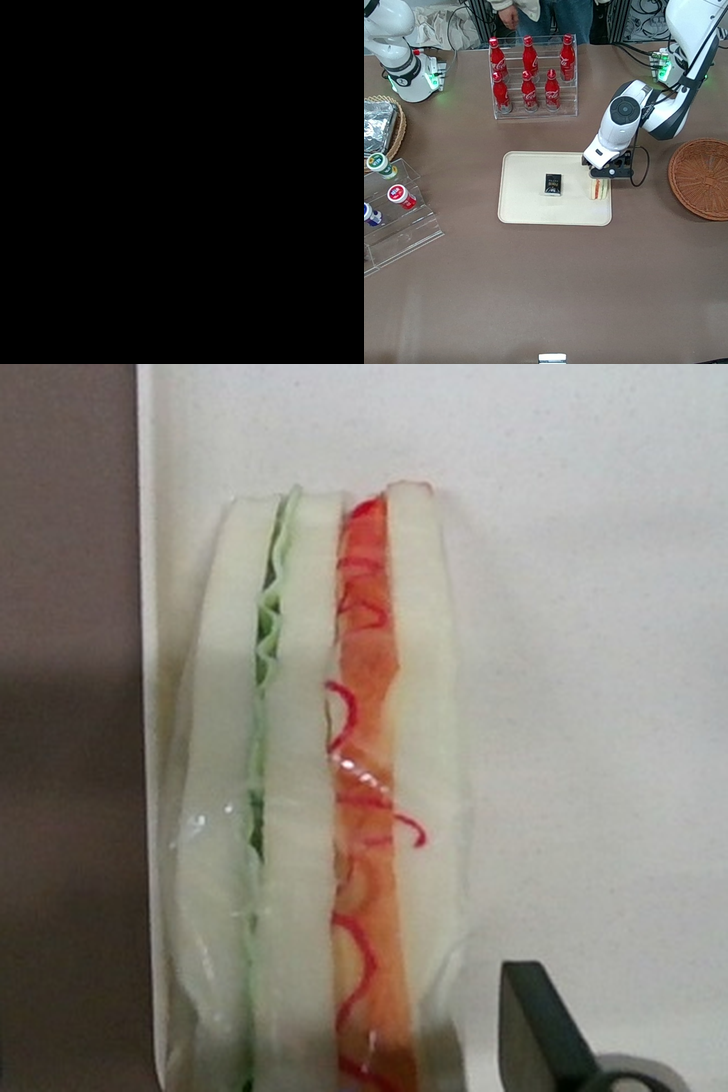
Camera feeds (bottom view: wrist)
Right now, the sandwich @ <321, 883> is 1.3 in from the gripper tips.
